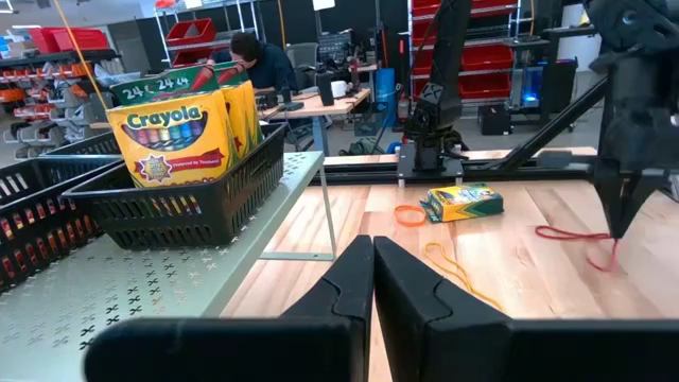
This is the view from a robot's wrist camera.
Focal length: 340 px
Q: Pixel 185,35 or pixel 36,348: which one is nearer the camera? Tell me briefly.
A: Pixel 36,348.
Q: Pixel 186,229 or pixel 48,110: which one is nearer the camera? Tell me briefly.
A: Pixel 186,229.
Q: Pixel 323,145 or pixel 354,47: which one is nearer the camera? Tell me briefly.
A: Pixel 323,145.
Q: What distance is there between pixel 36,348 and pixel 70,183? Tell me briefly.
A: Around 0.12 meters, point to point.
